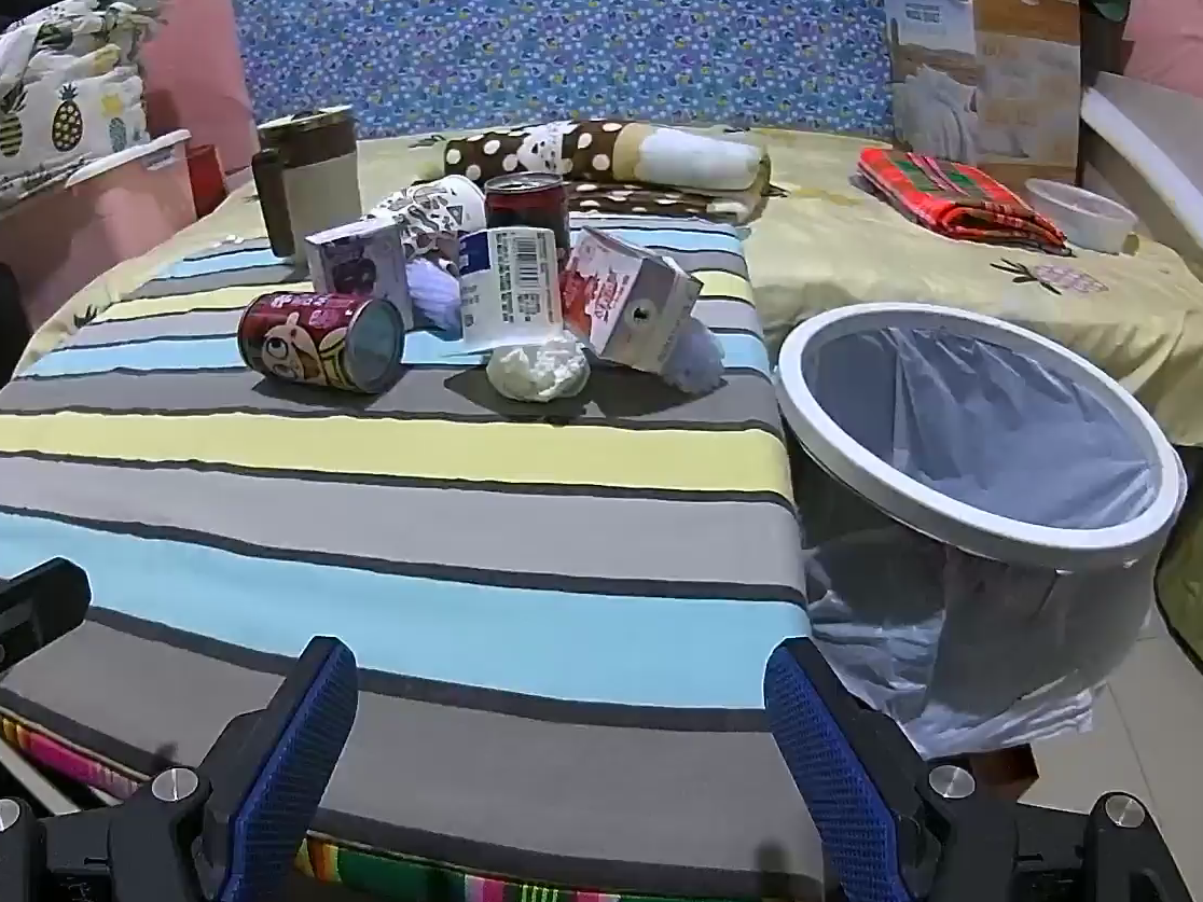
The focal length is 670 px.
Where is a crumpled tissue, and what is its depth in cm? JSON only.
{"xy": [537, 370], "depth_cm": 30.2}
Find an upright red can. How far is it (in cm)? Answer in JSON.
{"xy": [526, 208], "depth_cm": 36.3}
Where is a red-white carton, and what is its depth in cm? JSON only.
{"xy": [632, 294], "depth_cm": 28.0}
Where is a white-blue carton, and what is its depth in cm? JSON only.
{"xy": [505, 283], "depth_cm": 30.3}
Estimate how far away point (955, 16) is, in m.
0.852
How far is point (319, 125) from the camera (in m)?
0.467
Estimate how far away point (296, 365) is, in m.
0.330
